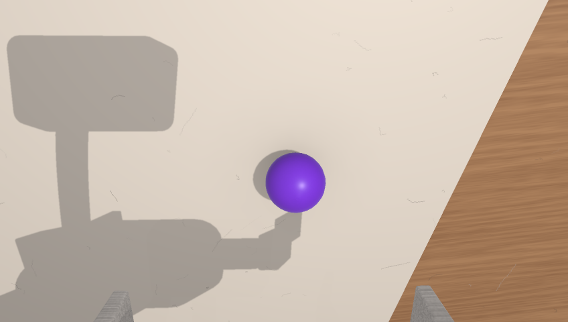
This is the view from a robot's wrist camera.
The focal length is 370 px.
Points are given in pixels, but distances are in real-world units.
The vector from the point at (130, 75) to the point at (79, 76) has a length of 2.6 cm.
The depth of the ball at (295, 182) is 18.8 cm.
Looking through the camera, the point at (130, 75) is about 19.0 cm away.
Measured from the camera, the closer of the point at (84, 291) and the point at (315, 99) is the point at (315, 99).
Measured from the camera, the point at (547, 194) is 23.6 cm away.
The point at (547, 194) lies at a distance from the ball at (295, 182) of about 17.0 cm.
